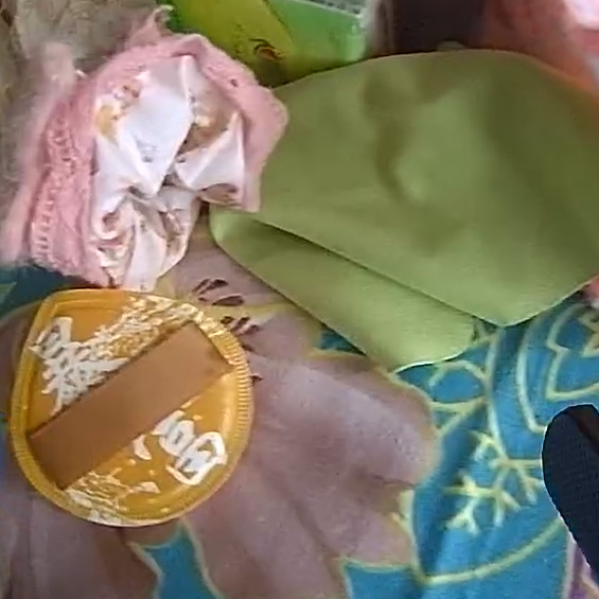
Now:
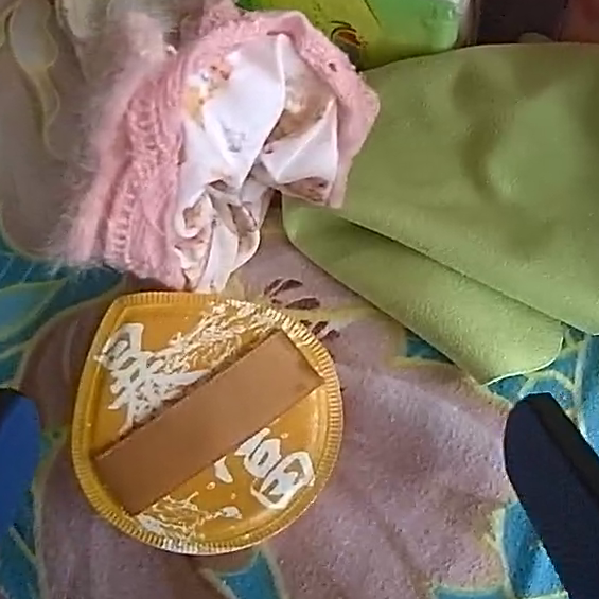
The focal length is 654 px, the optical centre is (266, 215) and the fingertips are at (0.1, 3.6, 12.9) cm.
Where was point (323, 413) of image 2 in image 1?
[234, 398]
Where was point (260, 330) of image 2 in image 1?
[175, 322]
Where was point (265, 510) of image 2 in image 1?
[181, 485]
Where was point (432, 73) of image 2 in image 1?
[341, 84]
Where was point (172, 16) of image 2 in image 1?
[102, 40]
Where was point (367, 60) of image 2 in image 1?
[286, 74]
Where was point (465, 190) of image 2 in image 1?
[378, 192]
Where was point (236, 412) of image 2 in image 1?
[152, 395]
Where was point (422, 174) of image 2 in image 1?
[337, 178]
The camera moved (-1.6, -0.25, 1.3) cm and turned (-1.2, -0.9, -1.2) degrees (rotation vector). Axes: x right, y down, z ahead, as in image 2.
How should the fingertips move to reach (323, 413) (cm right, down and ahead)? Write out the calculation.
In image 1: (234, 398)
Lens distortion: small
Corrected for the turn = (234, 398) rotated by (1.2, 0.9, 1.2) degrees = (241, 383)
Parallax in x = 241 - 323 = -82 px
Pixels from centre = 241 - 266 = -25 px
Depth = (focal length * move right - pixels from centre * move ahead) / parallax = (654 * (-1.6) - (-25) * 1.3) / (-82) = (-1046.4 - (-32.5)) / (-82) = -1013.9 / (-82) = 12.4 cm
Right of the camera = (x - centre x) * depth / focal length = (323 - 266) * 12.4 / 654 = 1.1 cm
Down from the camera = (y - centre y) * depth / focal length = (413 - 215) * 12.4 / 654 = 3.8 cm
From the fingertips = (right, down, depth) - fingertips = (1.1, 3.8, 12.4) - (0.1, 3.6, 12.9) = (1.0, 0.2, -0.5) cm
Between the fingers? yes
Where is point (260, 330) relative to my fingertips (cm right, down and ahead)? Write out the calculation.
In image 1: (175, 322)
Lens distortion: small
Corrected for the turn = (175, 322) rotated by (1.2, 0.9, 1.2) degrees = (184, 306)
Parallax in x = 184 - 260 = -76 px
Pixels from centre = 184 - 266 = -82 px
Depth = (focal length * move right - pixels from centre * move ahead) / parallax = (654 * (-1.6) - (-82) * 1.3) / (-76) = (-1046.4 - (-106.6)) / (-76) = -939.8 / (-76) = 12.4 cm
Right of the camera = (x - centre x) * depth / focal length = (260 - 266) * 12.4 / 654 = -0.1 cm
Down from the camera = (y - centre y) * depth / focal length = (330 - 215) * 12.4 / 654 = 2.2 cm
From the fingertips = (right, down, depth) - fingertips = (-0.1, 2.2, 12.4) - (0.1, 3.6, 12.9) = (-0.2, -1.4, -0.5) cm
Between the fingers? maybe
